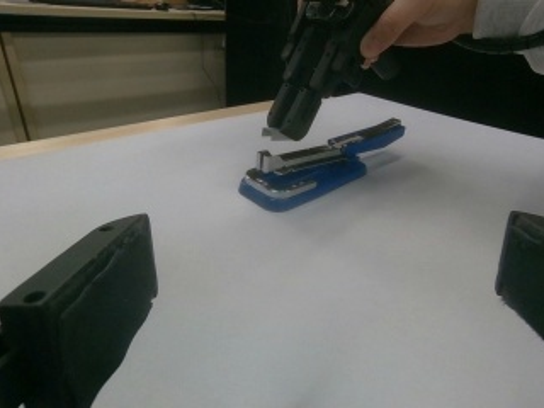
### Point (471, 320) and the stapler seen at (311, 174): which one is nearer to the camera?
Point (471, 320)

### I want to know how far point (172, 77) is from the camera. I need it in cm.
165.2 centimetres

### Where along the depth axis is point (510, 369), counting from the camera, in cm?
17.9 centimetres

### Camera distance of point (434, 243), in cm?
27.4 centimetres

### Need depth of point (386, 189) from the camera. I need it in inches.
13.8 inches

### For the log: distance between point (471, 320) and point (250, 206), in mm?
178 millimetres

